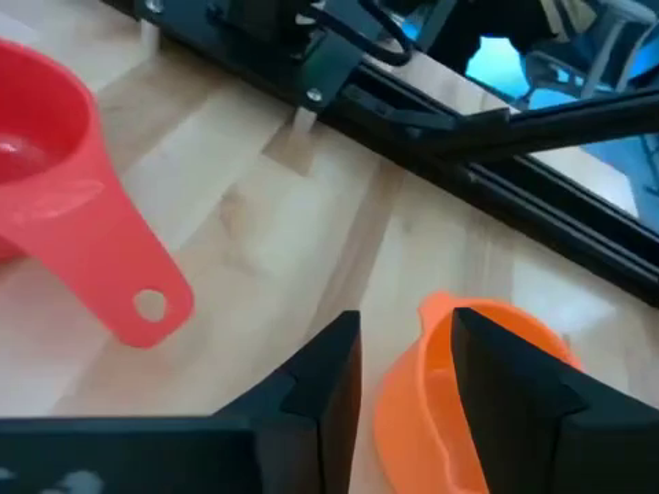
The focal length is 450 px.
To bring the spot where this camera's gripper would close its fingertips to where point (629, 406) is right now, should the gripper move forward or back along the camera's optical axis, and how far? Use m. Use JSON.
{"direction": "back", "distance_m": 0.051}

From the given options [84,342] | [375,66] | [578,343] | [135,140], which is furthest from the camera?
[375,66]

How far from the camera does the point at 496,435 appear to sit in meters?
0.077

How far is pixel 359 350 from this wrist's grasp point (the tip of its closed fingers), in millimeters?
22

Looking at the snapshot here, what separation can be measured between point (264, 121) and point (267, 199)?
0.066 metres

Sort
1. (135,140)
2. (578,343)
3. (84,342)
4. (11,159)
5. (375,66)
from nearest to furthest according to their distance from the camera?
(84,342), (11,159), (135,140), (578,343), (375,66)

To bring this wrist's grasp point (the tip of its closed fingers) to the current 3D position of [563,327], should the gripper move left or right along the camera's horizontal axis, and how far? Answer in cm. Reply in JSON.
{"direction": "right", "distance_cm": 12.8}

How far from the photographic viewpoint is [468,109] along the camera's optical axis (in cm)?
39.1

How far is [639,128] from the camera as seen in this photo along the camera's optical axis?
22.8cm

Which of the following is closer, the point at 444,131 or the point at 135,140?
the point at 135,140

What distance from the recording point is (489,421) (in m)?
0.080

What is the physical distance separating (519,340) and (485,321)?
0.041 ft

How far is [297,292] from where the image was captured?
0.708 ft

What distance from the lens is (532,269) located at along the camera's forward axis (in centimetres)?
29.0

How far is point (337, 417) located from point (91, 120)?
0.514ft

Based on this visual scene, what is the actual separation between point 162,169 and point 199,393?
4.66 inches

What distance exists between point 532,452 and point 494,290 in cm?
21.4

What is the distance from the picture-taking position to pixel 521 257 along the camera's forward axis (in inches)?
11.58

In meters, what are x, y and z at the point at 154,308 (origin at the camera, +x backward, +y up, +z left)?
(-0.159, -0.021, 0.060)

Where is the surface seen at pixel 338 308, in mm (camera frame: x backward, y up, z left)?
(-218, -30, -5)

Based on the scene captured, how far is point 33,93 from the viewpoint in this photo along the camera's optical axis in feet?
0.625

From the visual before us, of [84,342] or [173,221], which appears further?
[173,221]

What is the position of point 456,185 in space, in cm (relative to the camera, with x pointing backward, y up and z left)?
(-30.3, 4.2, -8.9)

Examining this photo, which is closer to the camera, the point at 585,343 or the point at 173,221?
the point at 173,221

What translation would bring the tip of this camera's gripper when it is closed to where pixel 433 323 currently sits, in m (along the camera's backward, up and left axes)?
(-0.058, -0.009, -0.020)

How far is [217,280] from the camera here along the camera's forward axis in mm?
205
